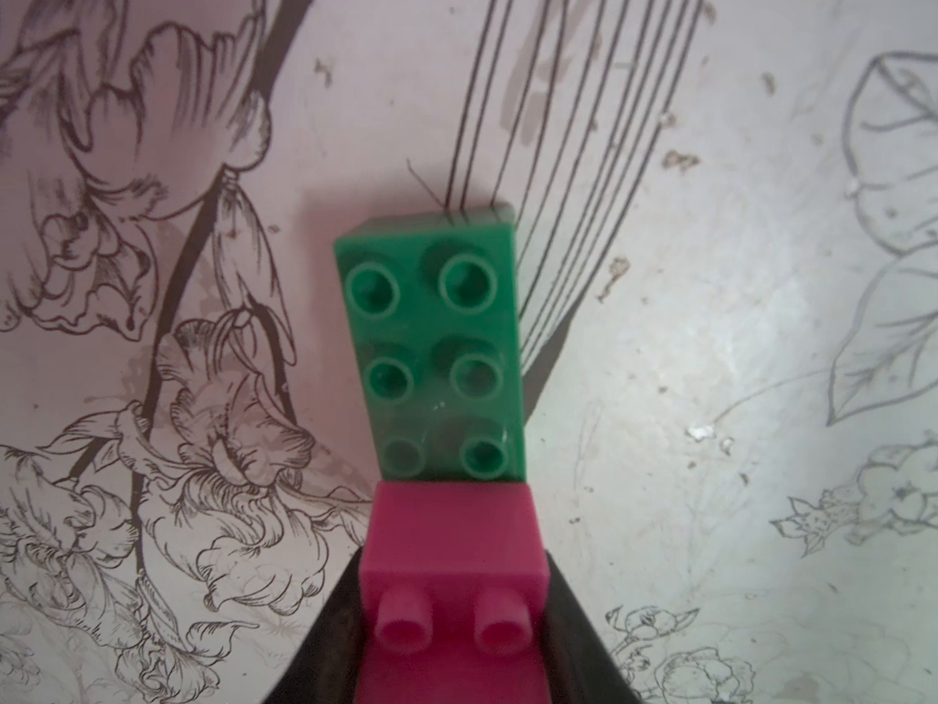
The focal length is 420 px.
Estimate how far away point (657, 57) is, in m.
0.071
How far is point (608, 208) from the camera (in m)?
0.081
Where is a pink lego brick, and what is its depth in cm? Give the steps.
Position in the image: (455, 562)
Endpoints: (360, 567), (548, 569)
Size in the image = √((548 − 360)² + (569 − 567)²) = 188 px
Real size ≈ 3.2 cm
Depth = focal length × real size ÷ size in the image = 420 × 3.2 ÷ 188 = 7.1 cm
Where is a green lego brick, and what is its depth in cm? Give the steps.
Position in the image: (425, 269)
Endpoints: (356, 351), (518, 343)
Size in the image = √((518 − 356)² + (351 − 343)²) = 162 px
Real size ≈ 2.9 cm
Depth = focal length × real size ÷ size in the image = 420 × 2.9 ÷ 162 = 7.5 cm
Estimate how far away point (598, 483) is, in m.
0.106
